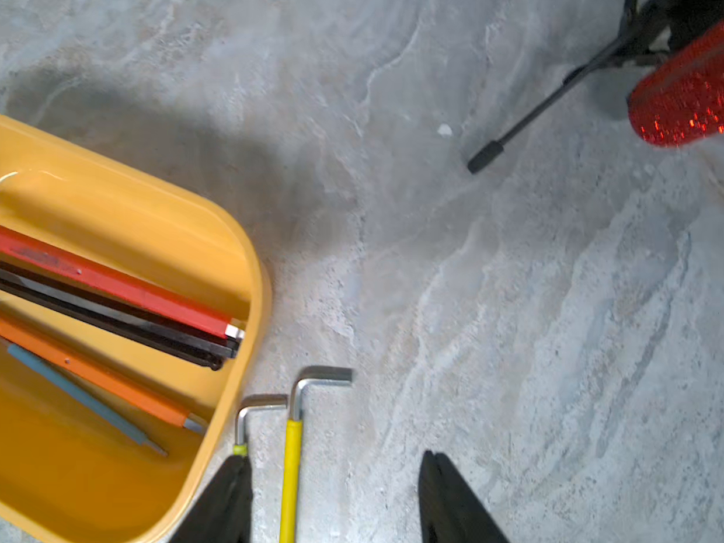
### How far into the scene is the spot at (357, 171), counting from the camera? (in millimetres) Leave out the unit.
253

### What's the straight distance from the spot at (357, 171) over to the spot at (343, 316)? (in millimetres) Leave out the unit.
87

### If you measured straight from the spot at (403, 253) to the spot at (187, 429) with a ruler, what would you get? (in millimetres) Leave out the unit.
165

